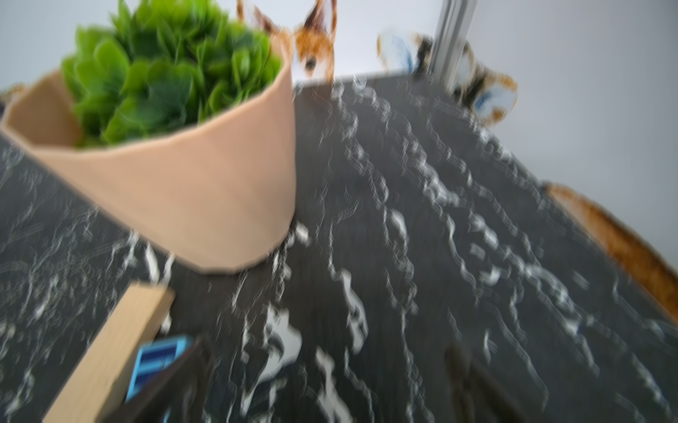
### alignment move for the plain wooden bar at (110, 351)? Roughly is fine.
Left by 14 cm, down by 5 cm.

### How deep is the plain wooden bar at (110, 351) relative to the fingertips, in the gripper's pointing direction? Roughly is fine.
3 cm.

